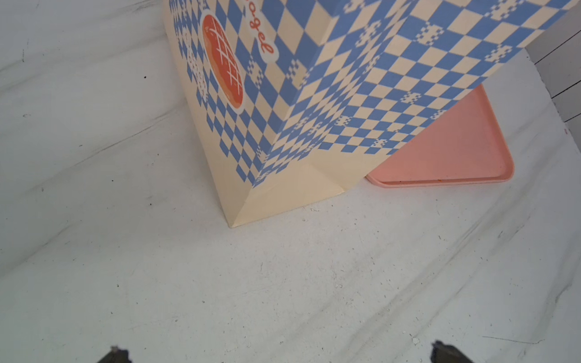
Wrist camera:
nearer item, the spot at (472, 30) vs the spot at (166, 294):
The spot at (472, 30).
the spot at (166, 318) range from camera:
27 cm.
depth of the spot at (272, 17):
13 cm.
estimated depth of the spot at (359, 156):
27 cm.
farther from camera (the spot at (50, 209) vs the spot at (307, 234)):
The spot at (307, 234).
